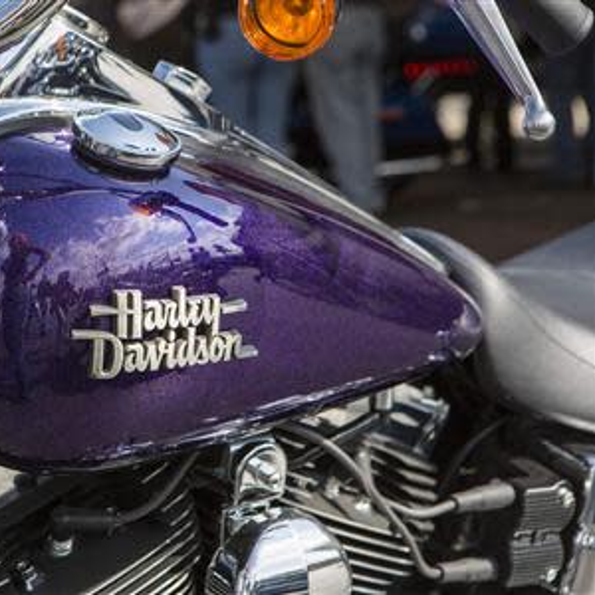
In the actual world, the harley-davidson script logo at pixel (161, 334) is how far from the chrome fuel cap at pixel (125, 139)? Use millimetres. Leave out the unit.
168
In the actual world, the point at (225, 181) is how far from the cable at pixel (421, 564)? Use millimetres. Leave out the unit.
501
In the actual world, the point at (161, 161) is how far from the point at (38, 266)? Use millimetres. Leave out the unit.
149
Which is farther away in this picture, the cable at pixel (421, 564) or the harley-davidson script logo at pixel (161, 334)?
cable
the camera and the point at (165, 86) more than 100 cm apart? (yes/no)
yes
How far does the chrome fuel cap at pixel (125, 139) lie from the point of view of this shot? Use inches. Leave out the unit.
68.6
